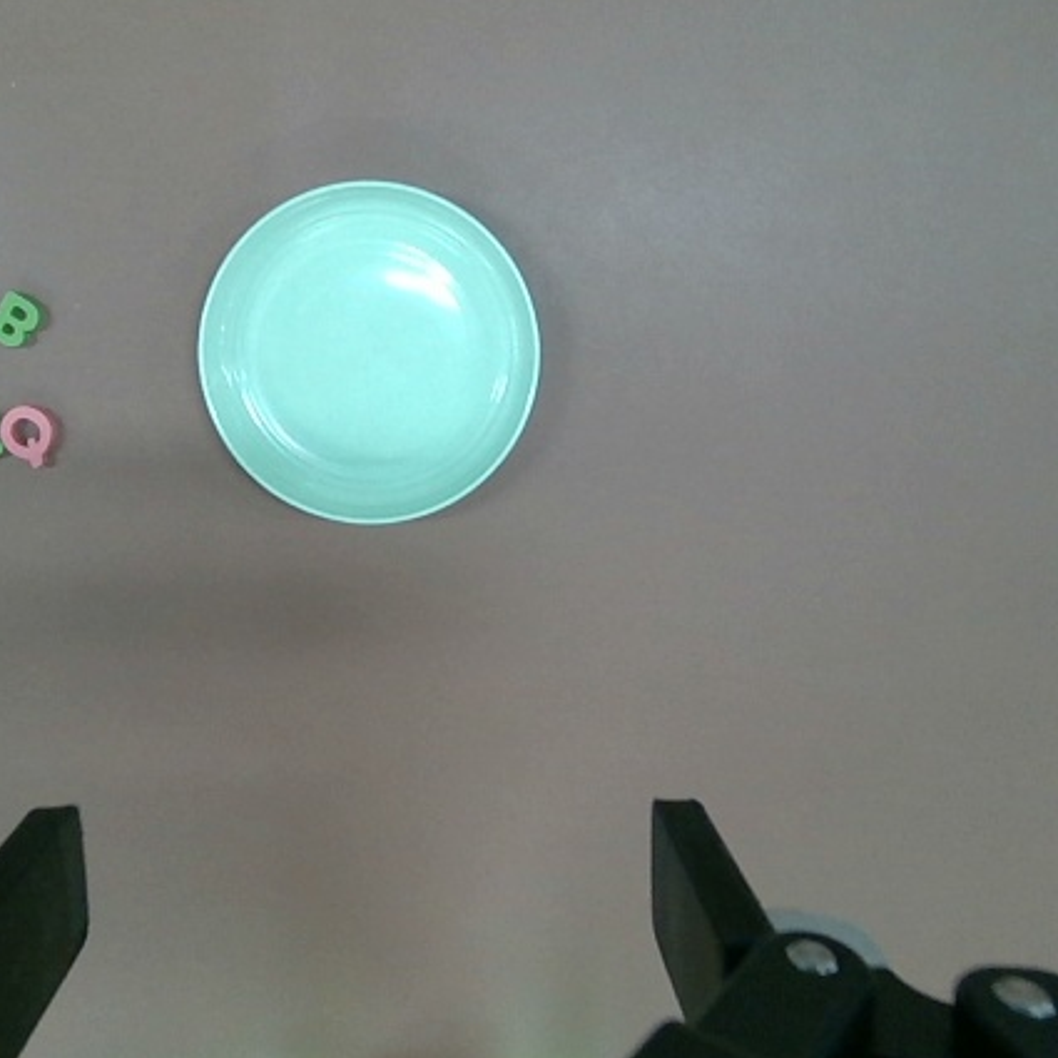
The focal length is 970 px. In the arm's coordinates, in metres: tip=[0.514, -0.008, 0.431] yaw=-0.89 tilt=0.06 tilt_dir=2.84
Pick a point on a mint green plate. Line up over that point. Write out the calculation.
Mint green plate: at (372, 352)
Going straight down, the gripper lands at: (440, 463)
Error right in the picture ~ -0.041 m
Error up in the picture ~ 0.068 m
Picture right, in the arm's axes = (cos(yaw), sin(yaw)) = (cos(-0.89), sin(-0.89)) = (0.629, -0.777)
Picture up, in the arm's axes = (-sin(yaw), cos(yaw)) = (0.777, 0.629)
Move = error right * picture right + error up * picture up = -0.041 * (0.629, -0.777) + 0.068 * (0.777, 0.629) = (0.027, 0.075) m
New position = tip + move = (0.514, -0.008) + (0.027, 0.075) = (0.541, 0.067) m
Distance to move = sqrt(0.027**2 + 0.075**2) = 0.080 m
Lined up before moving (within 0.02 m)? 0.080 >= 0.02, so no
